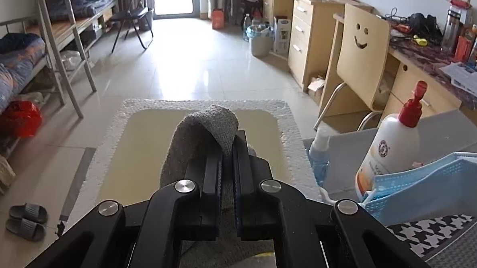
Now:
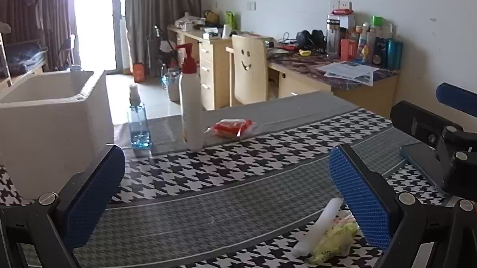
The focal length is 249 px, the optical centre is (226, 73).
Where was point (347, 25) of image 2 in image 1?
[464, 20]
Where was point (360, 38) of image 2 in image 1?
[476, 40]
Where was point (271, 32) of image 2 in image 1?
[373, 1]
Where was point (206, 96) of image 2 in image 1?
[295, 58]
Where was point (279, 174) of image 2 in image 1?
[448, 247]
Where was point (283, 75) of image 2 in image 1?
[404, 67]
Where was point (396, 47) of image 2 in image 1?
out of view
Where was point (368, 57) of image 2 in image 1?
out of view
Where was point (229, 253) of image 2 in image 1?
out of view
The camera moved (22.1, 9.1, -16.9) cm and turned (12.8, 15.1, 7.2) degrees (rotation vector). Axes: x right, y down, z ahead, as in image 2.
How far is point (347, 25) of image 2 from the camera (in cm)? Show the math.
Match in image 1: (464, 20)
Lens distortion: too large to triangulate
Estimated depth ≈ 127.5 cm
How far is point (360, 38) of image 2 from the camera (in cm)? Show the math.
Match in image 1: (476, 40)
Lens distortion: too large to triangulate
Estimated depth ≈ 118.3 cm
